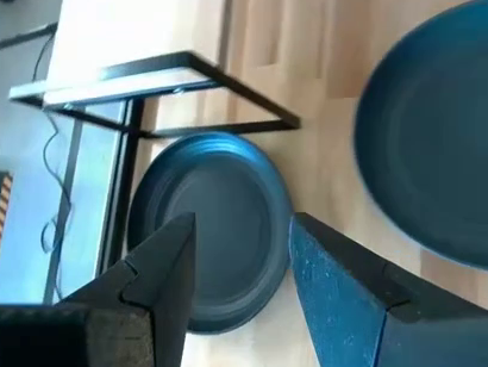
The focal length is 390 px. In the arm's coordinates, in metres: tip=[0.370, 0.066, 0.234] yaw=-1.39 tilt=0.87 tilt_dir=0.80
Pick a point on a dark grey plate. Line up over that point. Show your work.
Dark grey plate: at (474, 142)
Going straight down, the gripper lands at: (403, 266)
Offset right in the image ≈ 0.062 m
Offset up in the image ≈ 0.087 m
Image right, in the arm's axes = (cos(yaw), sin(yaw)) = (cos(-1.39), sin(-1.39)) = (0.180, -0.984)
Image up, in the arm's axes = (-sin(yaw), cos(yaw)) = (0.984, 0.180)
Move = offset right × image right + offset up × image up = 0.062 × (0.180, -0.984) + 0.087 × (0.984, 0.180) = (0.097, -0.045) m
Target = tip + move = (0.370, 0.066) + (0.097, -0.045) = (0.467, 0.021) m
Distance to move = √(0.097² + (-0.045)²) = 0.107 m
Already lined up (within 0.02 m)? 0.107 ≥ 0.02, so no
